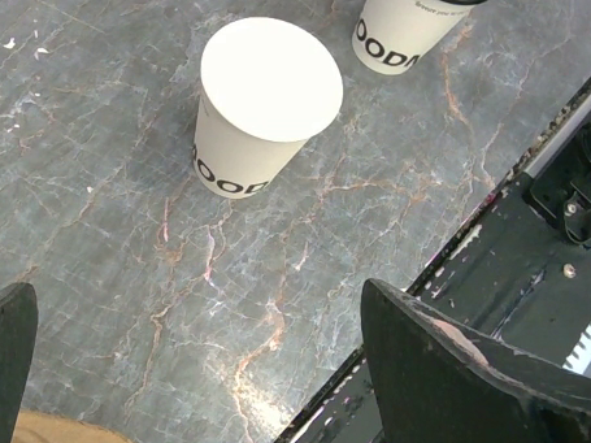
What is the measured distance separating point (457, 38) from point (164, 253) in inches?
14.42

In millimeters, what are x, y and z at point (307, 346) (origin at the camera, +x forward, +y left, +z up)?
(398, -6, -87)

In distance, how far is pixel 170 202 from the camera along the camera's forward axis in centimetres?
40.7

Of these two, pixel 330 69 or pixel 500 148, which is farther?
pixel 500 148

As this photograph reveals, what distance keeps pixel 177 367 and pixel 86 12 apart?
301mm

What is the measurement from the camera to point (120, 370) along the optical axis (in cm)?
34.9

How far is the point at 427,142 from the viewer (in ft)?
1.664

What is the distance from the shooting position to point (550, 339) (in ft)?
1.515

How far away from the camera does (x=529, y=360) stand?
0.324 ft

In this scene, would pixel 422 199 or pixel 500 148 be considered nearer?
pixel 422 199

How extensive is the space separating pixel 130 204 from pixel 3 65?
152mm

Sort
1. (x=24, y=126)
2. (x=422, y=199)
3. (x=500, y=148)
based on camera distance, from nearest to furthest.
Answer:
(x=24, y=126)
(x=422, y=199)
(x=500, y=148)

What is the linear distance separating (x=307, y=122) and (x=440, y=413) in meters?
0.250

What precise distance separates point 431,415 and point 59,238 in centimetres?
32.2

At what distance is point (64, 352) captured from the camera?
13.43 inches

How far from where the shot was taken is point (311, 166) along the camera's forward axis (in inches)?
18.05

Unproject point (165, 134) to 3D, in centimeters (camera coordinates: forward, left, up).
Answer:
(42.7, 10.2, 6.8)

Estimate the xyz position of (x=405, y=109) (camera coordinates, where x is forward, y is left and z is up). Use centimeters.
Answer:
(51.5, -9.4, 9.8)

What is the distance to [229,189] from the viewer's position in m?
0.405

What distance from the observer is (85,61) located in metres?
0.428

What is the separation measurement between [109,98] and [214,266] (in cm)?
15.8

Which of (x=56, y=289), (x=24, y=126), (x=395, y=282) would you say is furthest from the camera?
(x=395, y=282)

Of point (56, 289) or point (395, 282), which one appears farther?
point (395, 282)
